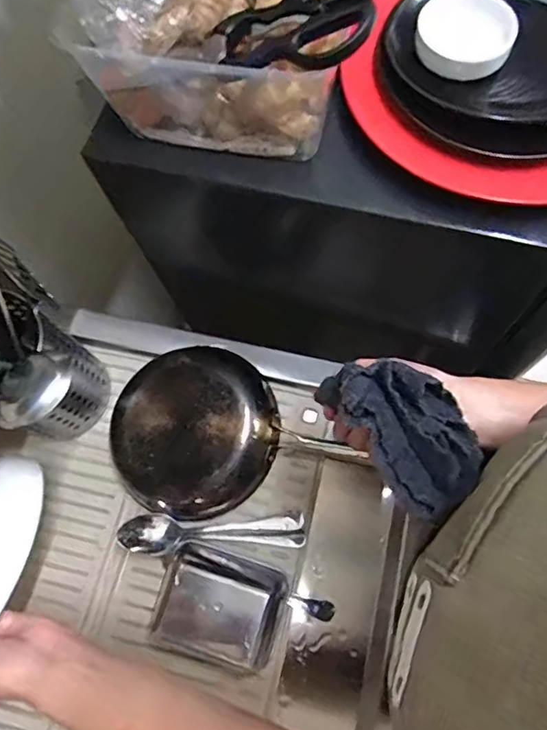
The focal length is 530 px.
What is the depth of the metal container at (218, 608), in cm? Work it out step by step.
Opposite edges: (162, 590), (277, 626)
Physical size ≈ 12.6 cm
Size in pixels = √((277 − 162)² + (626 − 590)²) = 121 px
Distance = focal length × physical size ÷ size in pixels = 530 × 12.6 ÷ 121 = 55.2 cm
